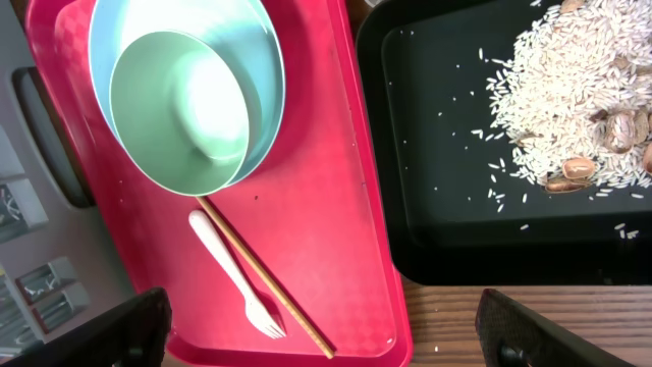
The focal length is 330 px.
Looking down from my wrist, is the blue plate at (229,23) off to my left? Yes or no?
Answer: Yes
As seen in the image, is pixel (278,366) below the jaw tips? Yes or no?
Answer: Yes
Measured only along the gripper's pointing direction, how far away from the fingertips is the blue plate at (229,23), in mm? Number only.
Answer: 205
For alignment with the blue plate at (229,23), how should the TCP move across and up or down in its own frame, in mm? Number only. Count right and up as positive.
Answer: (-72, 77)
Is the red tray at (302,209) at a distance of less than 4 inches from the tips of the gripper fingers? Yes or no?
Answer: No
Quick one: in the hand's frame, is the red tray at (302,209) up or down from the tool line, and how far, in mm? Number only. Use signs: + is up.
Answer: -69
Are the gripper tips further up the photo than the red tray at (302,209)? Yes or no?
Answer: No
